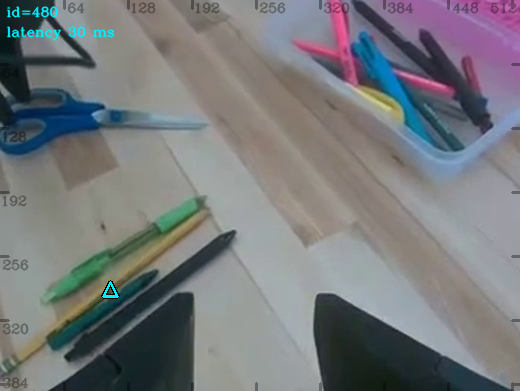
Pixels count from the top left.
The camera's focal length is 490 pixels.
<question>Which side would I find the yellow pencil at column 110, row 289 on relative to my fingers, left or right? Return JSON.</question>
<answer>{"value": "left"}</answer>
